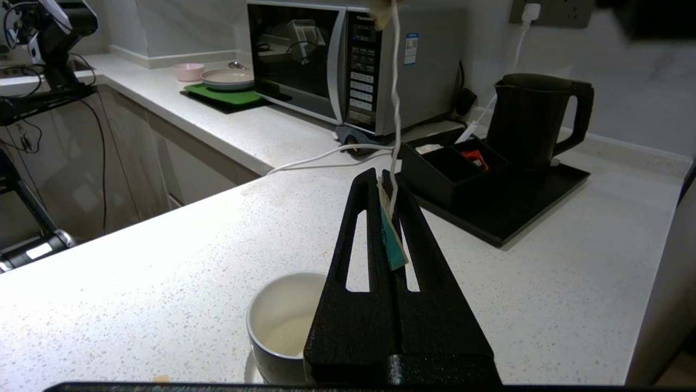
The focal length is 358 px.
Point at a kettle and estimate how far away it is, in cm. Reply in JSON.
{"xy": [530, 123], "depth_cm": 61.6}
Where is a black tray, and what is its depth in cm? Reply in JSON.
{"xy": [506, 209], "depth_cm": 57.6}
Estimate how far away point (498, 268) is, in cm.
47.7
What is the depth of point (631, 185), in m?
0.665
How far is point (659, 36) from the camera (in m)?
0.678
